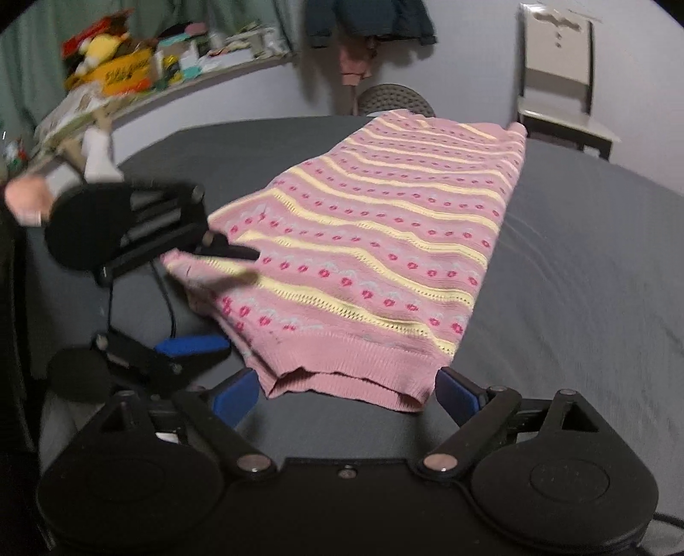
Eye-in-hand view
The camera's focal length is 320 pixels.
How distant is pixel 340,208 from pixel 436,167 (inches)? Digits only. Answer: 5.7
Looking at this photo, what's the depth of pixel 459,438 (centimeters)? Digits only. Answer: 6.3
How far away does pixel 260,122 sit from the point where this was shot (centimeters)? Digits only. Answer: 63.1
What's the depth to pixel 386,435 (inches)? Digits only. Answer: 6.4
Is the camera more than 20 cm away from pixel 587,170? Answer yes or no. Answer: yes
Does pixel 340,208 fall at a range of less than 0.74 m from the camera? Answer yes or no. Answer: yes
